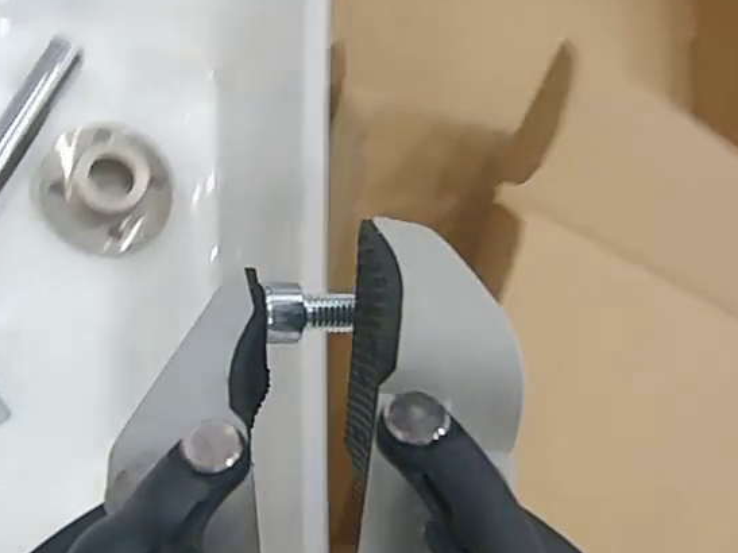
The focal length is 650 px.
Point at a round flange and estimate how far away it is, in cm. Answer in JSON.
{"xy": [103, 190], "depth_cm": 27.6}
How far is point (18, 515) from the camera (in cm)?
25.9
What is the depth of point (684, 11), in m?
0.458
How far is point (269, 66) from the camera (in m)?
0.258
